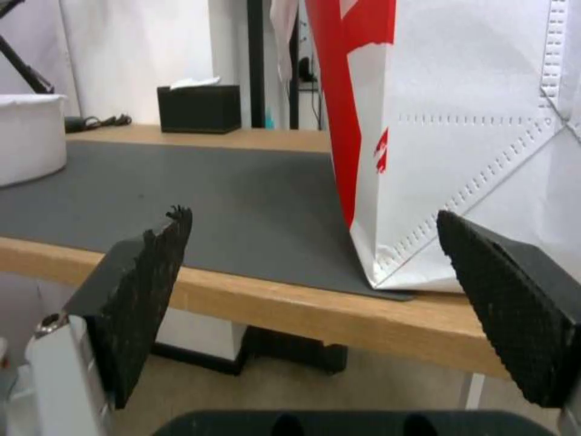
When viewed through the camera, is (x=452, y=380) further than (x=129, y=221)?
Yes

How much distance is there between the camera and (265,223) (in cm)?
35.9

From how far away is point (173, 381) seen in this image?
1199mm

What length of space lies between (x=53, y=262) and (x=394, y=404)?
3.622 feet

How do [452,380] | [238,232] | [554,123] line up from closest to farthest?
[554,123] → [238,232] → [452,380]

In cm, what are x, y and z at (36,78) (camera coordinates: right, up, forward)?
(-74.9, 30.9, 85.8)

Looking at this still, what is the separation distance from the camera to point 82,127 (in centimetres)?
88.0

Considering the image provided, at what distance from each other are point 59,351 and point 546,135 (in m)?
0.273

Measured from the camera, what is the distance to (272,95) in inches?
54.23

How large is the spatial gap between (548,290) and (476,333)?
175mm

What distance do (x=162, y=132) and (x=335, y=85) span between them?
72.9 centimetres

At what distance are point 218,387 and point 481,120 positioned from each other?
1.187 metres

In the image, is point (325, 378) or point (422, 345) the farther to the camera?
point (325, 378)

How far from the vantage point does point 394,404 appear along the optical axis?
3.540 feet

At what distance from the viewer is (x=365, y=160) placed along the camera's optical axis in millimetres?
238

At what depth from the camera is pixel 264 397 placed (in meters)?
1.124

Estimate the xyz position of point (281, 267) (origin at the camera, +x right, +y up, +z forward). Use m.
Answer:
(-0.009, -0.036, 0.287)

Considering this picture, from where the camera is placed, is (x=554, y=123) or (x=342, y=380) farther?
(x=342, y=380)

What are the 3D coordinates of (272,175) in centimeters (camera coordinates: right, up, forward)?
(-3.2, 5.4, 50.1)

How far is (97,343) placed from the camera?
0.072 metres

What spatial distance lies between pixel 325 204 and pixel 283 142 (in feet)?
1.122

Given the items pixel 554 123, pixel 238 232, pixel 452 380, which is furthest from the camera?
pixel 452 380

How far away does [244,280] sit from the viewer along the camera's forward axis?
10.76 inches
